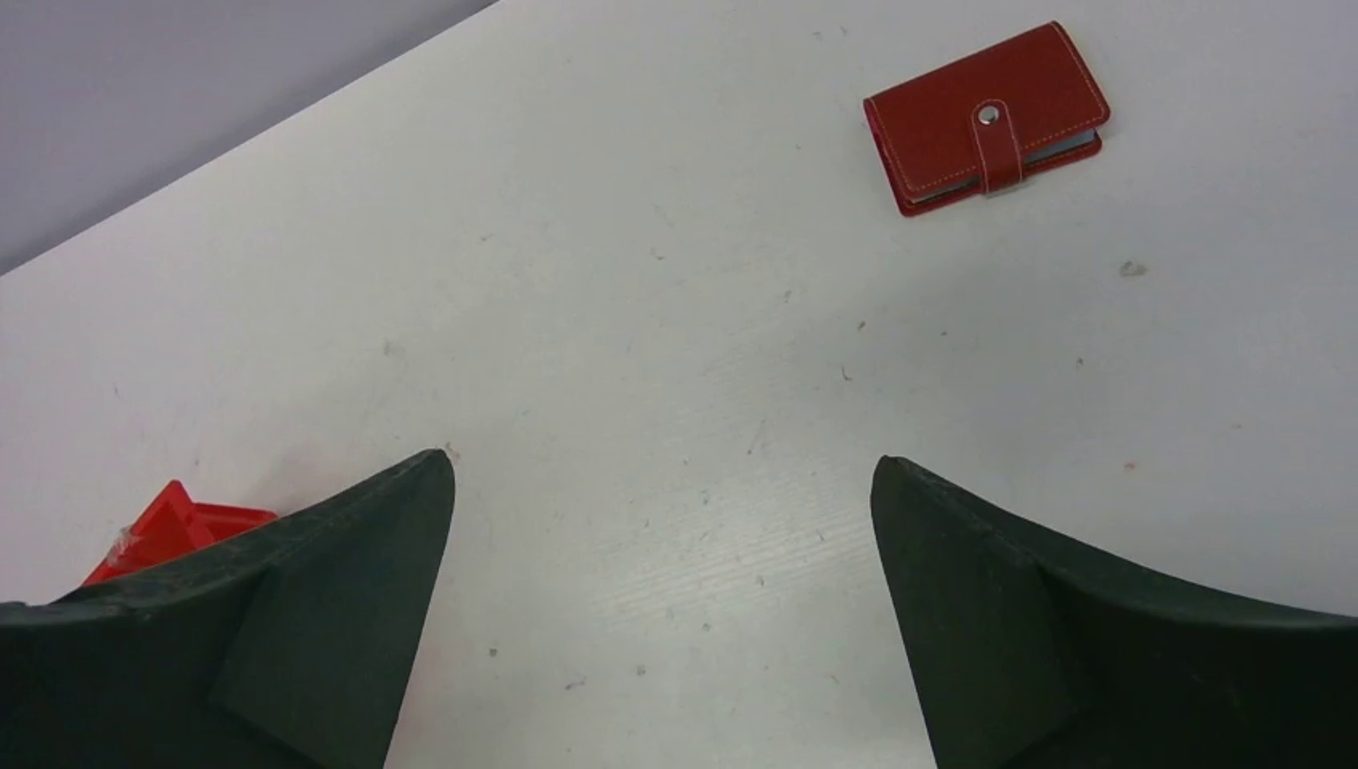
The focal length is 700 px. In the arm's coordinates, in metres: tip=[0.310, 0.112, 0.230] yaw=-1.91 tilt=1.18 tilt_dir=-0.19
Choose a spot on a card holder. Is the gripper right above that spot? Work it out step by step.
Card holder: pixel (987, 117)
Going straight down, the gripper lands at: (824, 535)
Offset right in the picture ≈ 0.102 m
Offset up in the picture ≈ 0.208 m
Picture right, in the arm's axes = (cos(yaw), sin(yaw)) = (cos(-1.91), sin(-1.91)) = (-0.333, -0.943)
Picture up, in the arm's axes = (-sin(yaw), cos(yaw)) = (0.943, -0.333)
Move = offset right × picture right + offset up × picture up = 0.102 × (-0.333, -0.943) + 0.208 × (0.943, -0.333) = (0.162, -0.165) m
Goal = tip + move = (0.310, 0.112) + (0.162, -0.165) = (0.472, -0.053) m
Distance to move = √(0.162² + (-0.165)²) = 0.231 m
Lined up (within 0.02 m)? 0.231 ≥ 0.02, so no
